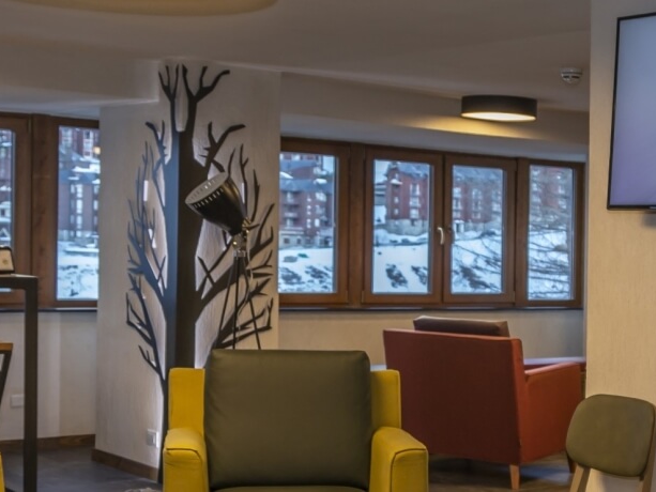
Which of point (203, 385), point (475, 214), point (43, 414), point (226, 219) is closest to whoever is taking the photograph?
point (203, 385)

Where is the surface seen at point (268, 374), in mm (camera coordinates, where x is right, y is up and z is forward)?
(-195, -426, 4710)

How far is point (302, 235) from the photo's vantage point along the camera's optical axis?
8.96 meters

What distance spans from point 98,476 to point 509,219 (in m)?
4.19

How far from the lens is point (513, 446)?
643cm

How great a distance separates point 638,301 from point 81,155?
13.9ft

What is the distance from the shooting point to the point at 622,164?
429cm

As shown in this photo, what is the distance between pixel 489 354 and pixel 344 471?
1.96 meters

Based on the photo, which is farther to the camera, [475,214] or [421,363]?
[475,214]

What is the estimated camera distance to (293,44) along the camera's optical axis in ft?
19.8

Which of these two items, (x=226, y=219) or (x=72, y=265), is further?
(x=72, y=265)

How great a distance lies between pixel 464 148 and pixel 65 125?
282 centimetres

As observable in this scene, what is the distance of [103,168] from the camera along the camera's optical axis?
7.37 m

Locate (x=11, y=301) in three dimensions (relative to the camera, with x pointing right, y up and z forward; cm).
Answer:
(-166, -29, 764)

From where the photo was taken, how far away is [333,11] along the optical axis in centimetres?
520

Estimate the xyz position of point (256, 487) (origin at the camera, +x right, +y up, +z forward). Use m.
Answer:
(-0.22, -0.77, 4.52)

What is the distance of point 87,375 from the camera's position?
7.79 m

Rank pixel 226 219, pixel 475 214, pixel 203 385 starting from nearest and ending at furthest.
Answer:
1. pixel 203 385
2. pixel 226 219
3. pixel 475 214

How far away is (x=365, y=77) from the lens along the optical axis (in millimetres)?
7220

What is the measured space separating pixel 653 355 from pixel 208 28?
2.35 meters

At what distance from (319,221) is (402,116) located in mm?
1171

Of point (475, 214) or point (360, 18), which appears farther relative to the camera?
point (475, 214)

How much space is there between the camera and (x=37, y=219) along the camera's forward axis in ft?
25.2
